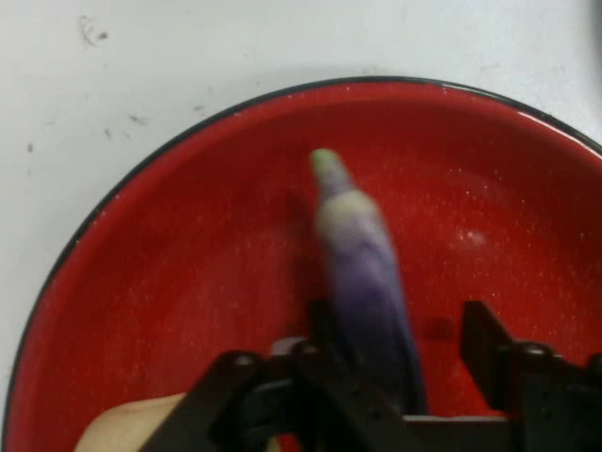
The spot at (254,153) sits 215 mm from the camera.
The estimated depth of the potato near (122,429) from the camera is 173 mm.
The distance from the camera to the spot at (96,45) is 248 mm.
